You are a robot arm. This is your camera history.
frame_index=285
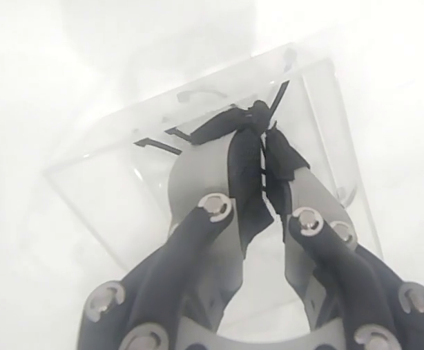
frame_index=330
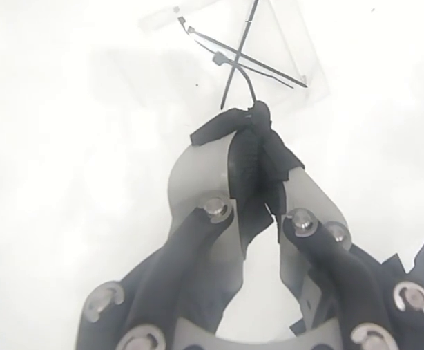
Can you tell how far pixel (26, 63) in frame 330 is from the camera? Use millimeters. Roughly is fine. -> Somewhere near 215 mm.
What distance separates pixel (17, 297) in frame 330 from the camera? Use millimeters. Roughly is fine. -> It's roughly 274 mm from the lens.
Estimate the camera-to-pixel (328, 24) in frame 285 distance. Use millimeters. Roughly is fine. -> Approximately 113 mm.
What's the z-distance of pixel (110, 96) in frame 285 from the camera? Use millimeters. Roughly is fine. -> Its depth is about 133 mm.
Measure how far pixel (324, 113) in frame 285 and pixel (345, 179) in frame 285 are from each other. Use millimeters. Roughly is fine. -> Around 38 mm.
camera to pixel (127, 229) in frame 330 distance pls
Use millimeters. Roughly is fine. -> I'd estimate 262 mm.
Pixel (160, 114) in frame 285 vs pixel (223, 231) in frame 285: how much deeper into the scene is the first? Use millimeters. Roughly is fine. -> 45 mm farther.
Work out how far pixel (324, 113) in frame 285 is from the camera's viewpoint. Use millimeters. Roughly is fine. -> The depth is 132 mm.
